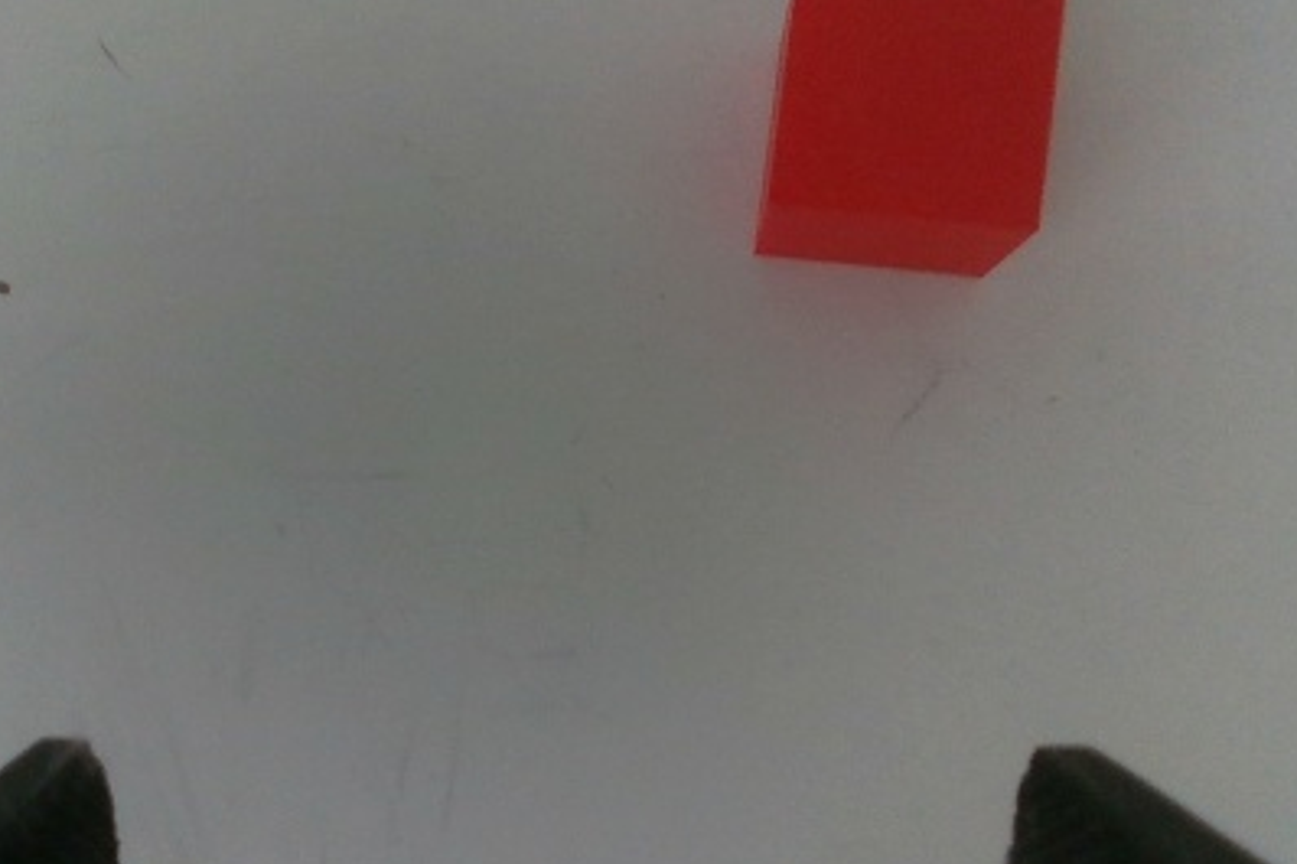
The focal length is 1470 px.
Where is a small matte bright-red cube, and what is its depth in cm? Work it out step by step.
Pixel: (920, 60)
Edge pixels: (777, 99), (1049, 125)
Size in the image = √((1049 - 777)² + (125 - 99)²) = 273 px
Real size ≈ 4.8 cm
Depth = focal length × real size / size in the image = 1470 × 4.8 / 273 = 25.8 cm
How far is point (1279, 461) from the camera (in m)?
0.301
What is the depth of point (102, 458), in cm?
33.7
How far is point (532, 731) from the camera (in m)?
0.319
